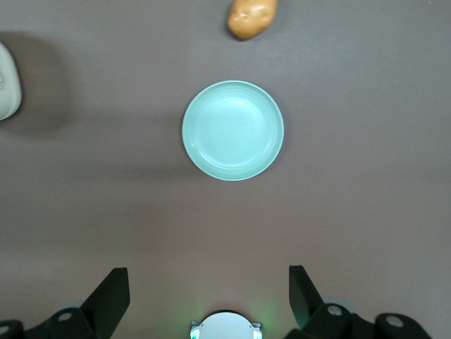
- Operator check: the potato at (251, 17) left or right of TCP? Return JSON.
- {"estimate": "right"}
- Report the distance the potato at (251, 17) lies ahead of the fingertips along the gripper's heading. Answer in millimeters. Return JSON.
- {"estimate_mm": 326}
